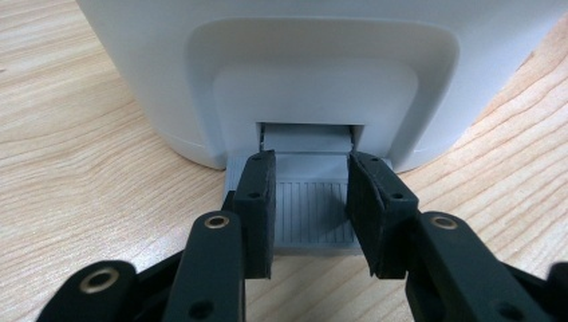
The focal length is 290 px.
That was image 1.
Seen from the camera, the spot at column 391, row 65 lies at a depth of 84 mm.
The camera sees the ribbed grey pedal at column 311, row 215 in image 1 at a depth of 98 mm.
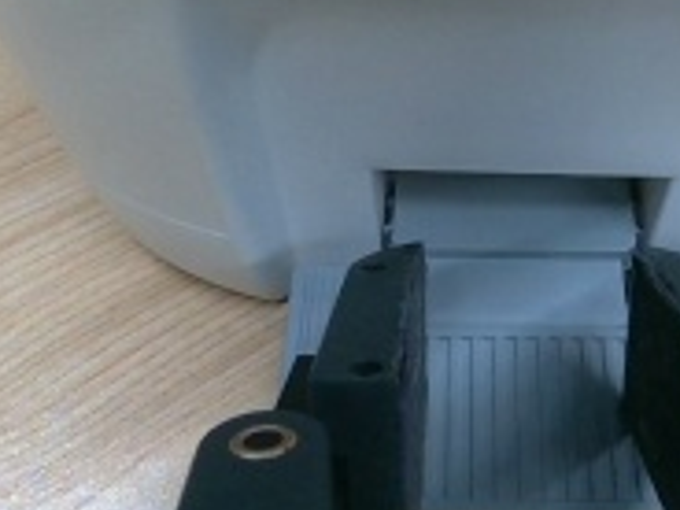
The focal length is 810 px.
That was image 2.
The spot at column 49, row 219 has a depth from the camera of 153 mm.
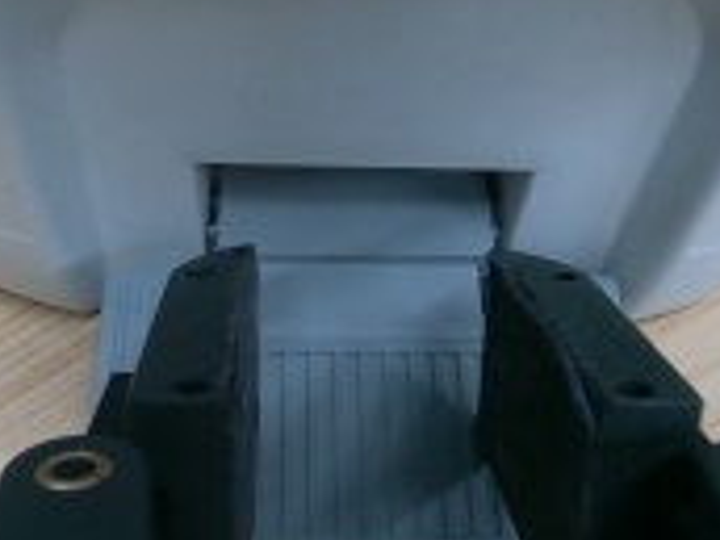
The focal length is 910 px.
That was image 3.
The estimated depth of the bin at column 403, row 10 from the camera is 88 mm.
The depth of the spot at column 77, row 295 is 125 mm.
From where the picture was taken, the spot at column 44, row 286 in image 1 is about 104 mm away.
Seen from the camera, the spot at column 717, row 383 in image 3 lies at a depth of 134 mm.
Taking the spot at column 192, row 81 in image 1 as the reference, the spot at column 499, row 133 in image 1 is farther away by 65 mm.
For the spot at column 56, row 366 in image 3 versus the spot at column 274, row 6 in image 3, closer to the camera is the spot at column 274, row 6 in image 3.
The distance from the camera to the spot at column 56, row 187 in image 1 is 129 mm.
